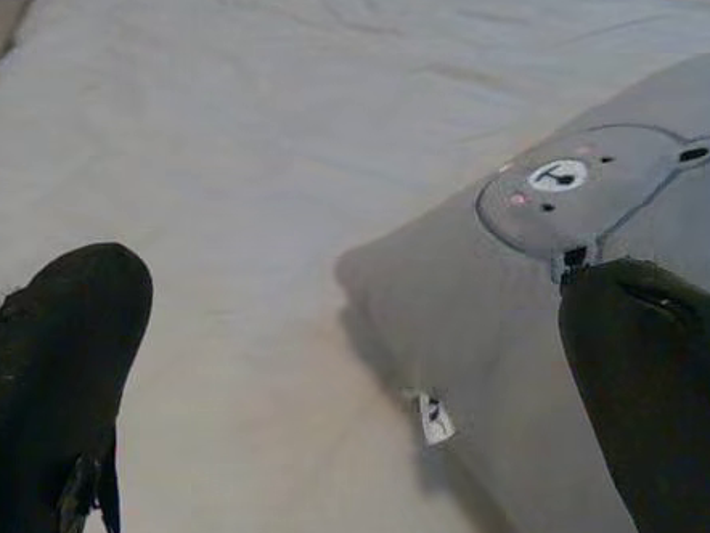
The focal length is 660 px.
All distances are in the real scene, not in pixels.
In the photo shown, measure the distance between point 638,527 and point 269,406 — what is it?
0.263m

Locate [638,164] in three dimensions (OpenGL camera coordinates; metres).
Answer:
(0.097, 0.035, -0.233)

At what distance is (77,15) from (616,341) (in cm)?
84.9

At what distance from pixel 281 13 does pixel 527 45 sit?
275 mm

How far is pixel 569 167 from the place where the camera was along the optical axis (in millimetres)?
253

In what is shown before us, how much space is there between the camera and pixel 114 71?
0.651 metres

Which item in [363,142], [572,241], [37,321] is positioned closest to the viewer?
[37,321]

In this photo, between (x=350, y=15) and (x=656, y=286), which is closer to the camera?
(x=656, y=286)

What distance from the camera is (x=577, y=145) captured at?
266 mm

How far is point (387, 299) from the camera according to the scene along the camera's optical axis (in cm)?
29.1

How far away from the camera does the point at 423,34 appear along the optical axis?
0.646 metres

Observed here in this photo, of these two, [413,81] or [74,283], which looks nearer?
[74,283]

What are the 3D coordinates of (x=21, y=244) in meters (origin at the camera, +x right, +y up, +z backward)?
(-0.239, 0.015, -0.451)

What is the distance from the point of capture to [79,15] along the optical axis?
777 millimetres

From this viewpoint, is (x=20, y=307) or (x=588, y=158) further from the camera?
(x=588, y=158)

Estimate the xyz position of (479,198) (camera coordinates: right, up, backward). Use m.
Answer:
(0.051, 0.028, -0.279)

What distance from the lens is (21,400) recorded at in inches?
2.44

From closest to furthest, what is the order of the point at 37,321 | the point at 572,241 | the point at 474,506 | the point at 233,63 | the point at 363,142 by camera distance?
the point at 37,321 → the point at 572,241 → the point at 474,506 → the point at 363,142 → the point at 233,63

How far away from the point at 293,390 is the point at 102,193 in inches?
9.88

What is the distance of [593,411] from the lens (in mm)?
97

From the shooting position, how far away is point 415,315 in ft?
0.895

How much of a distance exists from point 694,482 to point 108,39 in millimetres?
766
